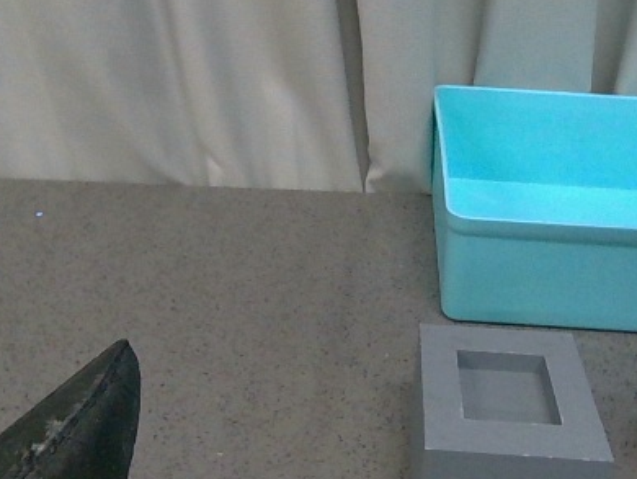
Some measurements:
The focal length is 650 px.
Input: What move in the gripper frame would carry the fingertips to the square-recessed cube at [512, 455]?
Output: 7.2 centimeters to the right, 17.9 centimeters down and 13.9 centimeters forward
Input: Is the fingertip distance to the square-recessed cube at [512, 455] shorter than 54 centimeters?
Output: Yes
